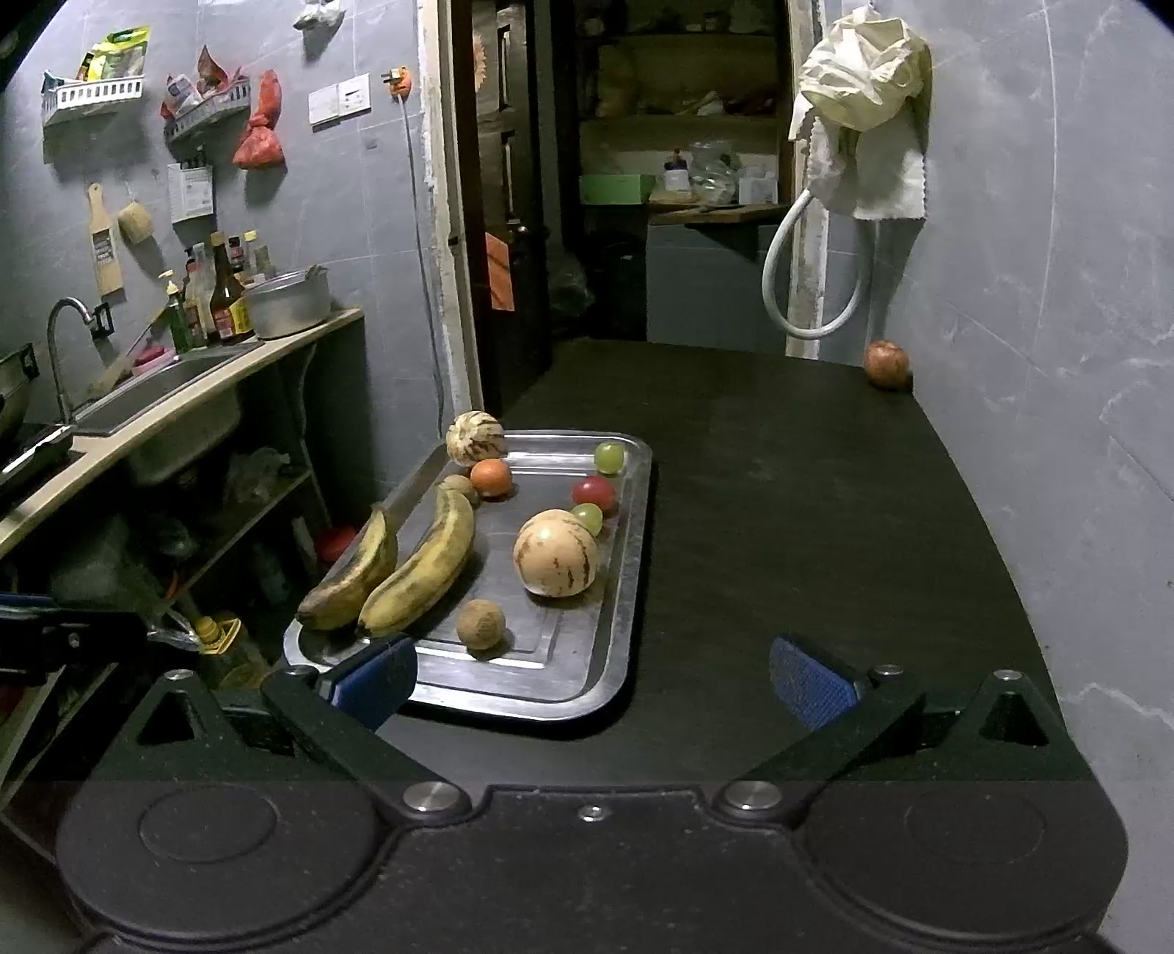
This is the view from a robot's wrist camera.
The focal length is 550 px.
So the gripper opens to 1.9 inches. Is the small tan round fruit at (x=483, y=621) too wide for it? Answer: no
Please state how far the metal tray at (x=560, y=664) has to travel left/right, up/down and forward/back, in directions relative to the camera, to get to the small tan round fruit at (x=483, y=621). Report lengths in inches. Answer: 1.7 to the left, 1.0 up, 0.1 back
